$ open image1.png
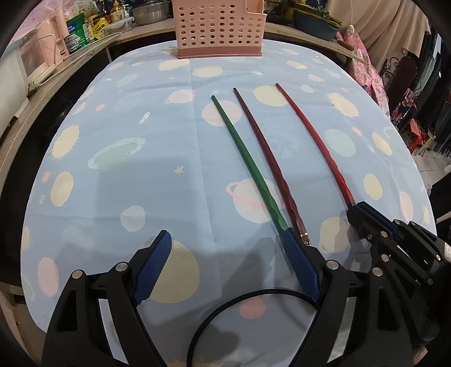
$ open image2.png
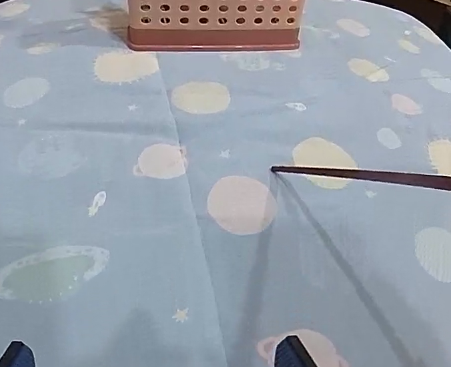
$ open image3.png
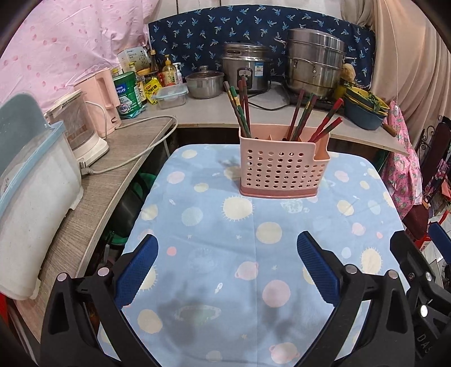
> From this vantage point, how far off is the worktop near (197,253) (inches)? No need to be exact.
12 inches.
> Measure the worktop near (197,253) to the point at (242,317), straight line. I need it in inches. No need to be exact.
6 inches.
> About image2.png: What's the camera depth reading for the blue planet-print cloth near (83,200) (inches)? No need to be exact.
10 inches.
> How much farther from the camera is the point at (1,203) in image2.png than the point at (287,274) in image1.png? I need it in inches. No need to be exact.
5 inches.
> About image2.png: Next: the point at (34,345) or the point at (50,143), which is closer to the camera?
The point at (34,345).
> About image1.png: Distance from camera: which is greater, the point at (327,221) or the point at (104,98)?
The point at (104,98).
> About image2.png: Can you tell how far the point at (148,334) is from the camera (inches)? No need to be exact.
8 inches.
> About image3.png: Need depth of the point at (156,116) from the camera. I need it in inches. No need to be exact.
23 inches.
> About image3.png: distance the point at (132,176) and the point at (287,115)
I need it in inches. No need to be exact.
22 inches.
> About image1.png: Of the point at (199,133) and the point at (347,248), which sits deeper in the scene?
The point at (199,133).
